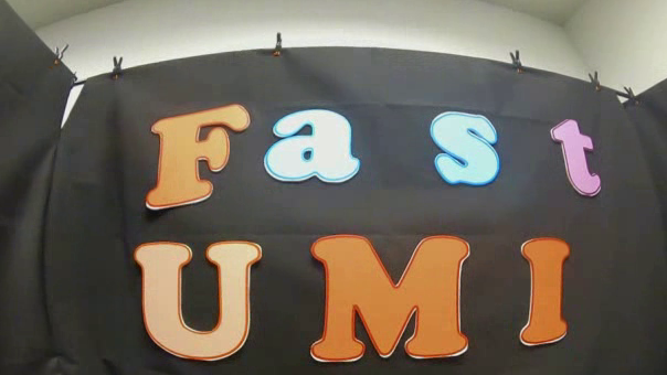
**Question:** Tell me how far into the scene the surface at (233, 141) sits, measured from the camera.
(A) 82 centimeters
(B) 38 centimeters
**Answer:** A

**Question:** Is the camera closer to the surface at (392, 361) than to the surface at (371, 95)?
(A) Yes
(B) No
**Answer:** A

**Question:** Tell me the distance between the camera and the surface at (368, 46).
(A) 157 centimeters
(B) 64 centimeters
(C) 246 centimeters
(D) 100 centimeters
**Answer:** D

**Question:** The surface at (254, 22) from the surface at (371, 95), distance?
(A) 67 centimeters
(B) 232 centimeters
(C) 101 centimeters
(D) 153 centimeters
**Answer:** C

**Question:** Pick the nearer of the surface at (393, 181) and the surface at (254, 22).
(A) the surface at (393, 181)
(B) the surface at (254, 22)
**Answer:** A

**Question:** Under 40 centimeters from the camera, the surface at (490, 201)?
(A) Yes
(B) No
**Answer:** B

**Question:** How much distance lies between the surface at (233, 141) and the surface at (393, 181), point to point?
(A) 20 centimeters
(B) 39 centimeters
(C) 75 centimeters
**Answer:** B

